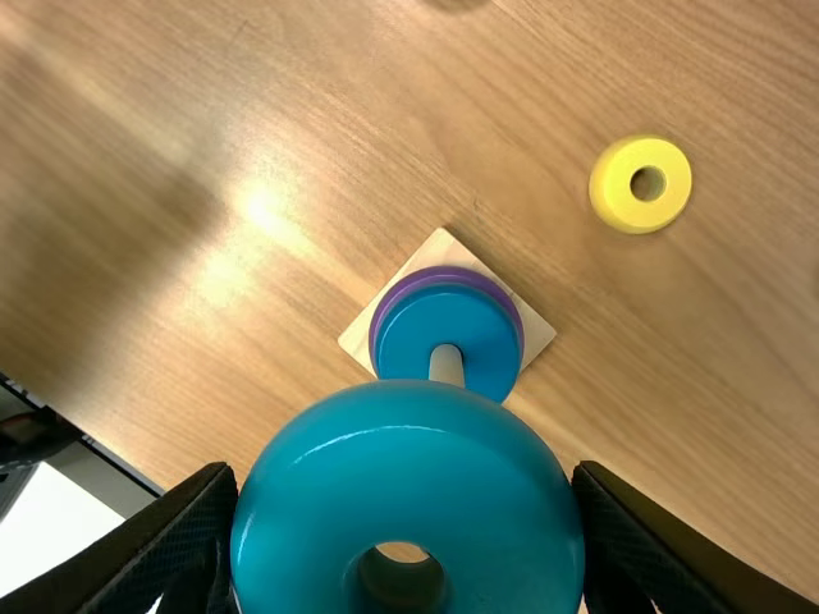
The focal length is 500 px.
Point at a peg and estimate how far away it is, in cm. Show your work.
Pixel: (447, 365)
Endpoints: (430, 366), (462, 366)
Apparent span = 462 − 430 = 32 px
Real span ≈ 1.3 cm
Depth = focal length × real span ÷ apparent span = 500 × 1.3 ÷ 32 = 20.3 cm
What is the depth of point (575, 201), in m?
0.266
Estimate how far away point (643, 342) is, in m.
0.277
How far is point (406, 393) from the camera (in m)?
0.086
